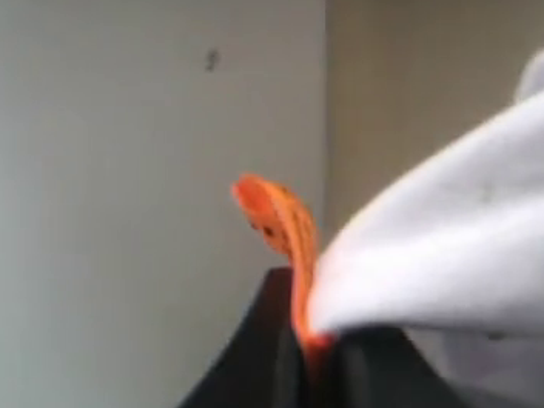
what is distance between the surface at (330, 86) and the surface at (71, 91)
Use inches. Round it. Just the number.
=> 10
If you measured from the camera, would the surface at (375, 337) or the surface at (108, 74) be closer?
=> surface at (375, 337)
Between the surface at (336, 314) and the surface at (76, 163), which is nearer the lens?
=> surface at (336, 314)
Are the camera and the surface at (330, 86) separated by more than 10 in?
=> yes
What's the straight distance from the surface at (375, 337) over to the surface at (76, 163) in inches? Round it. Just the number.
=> 20
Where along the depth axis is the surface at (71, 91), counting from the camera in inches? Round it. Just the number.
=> 22
